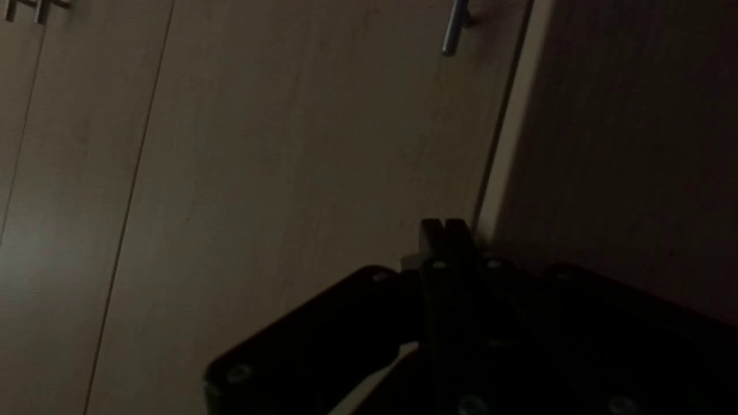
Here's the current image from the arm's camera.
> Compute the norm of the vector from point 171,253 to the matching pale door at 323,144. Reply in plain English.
My estimate is 22.3 centimetres.
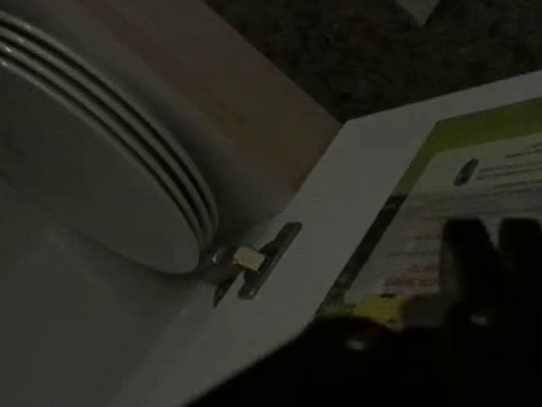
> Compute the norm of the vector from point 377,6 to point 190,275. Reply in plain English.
My estimate is 39.4 centimetres.
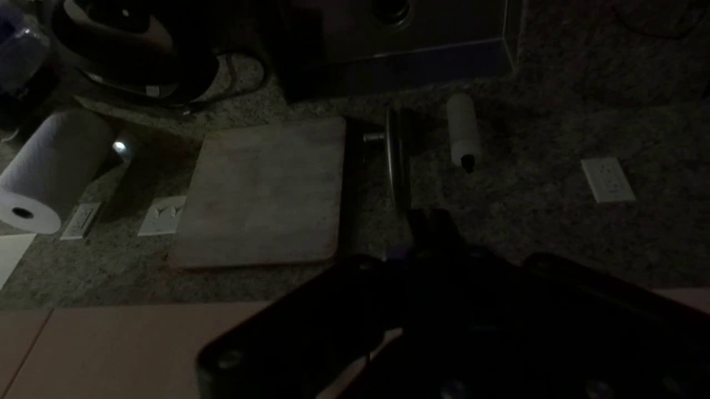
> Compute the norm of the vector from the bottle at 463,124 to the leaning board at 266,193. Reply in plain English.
My estimate is 46.0 centimetres.
